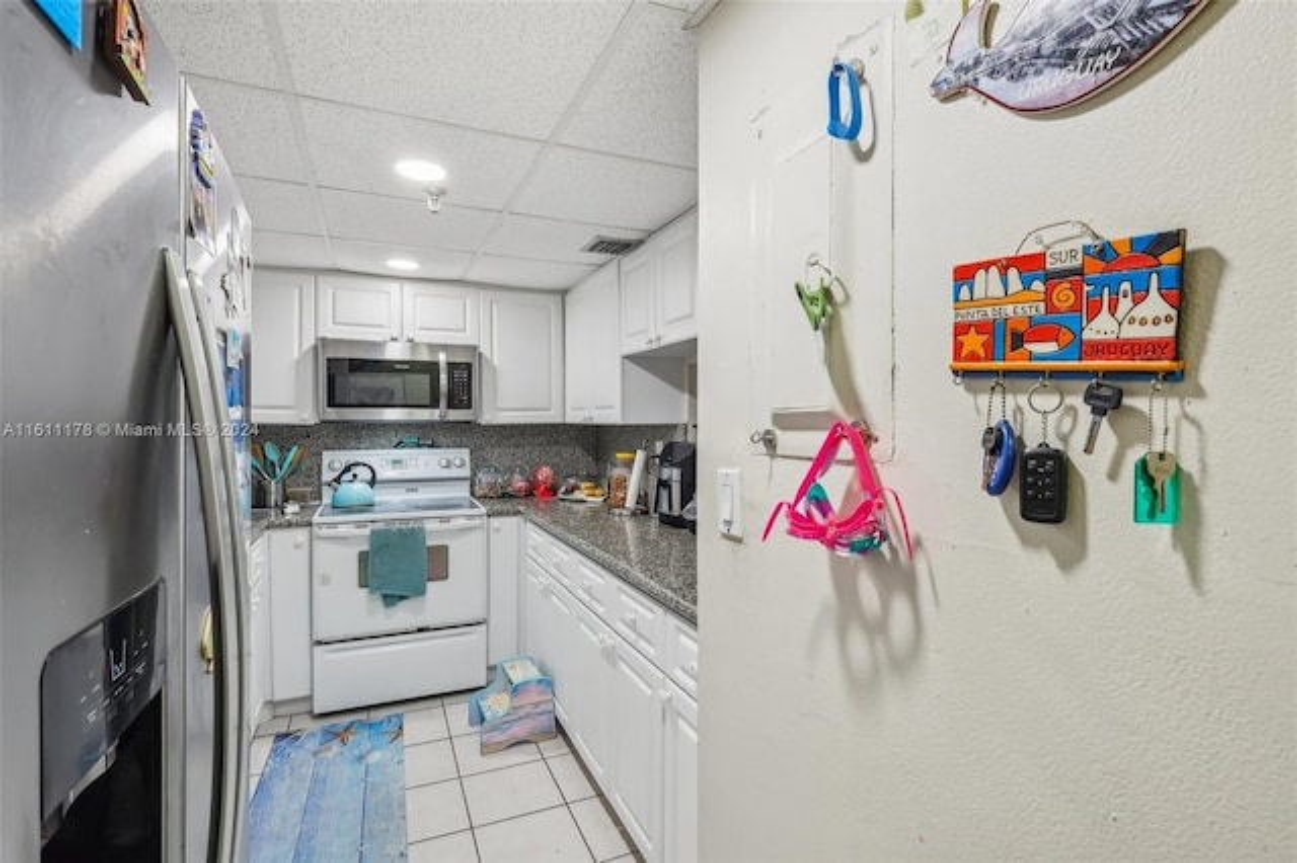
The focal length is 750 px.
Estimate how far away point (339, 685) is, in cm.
261.3
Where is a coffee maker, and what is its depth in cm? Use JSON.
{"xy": [675, 483], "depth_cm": 245.9}
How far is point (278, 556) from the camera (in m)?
2.600
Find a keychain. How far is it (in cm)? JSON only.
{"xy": [1044, 468], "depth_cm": 78.4}
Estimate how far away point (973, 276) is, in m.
0.859
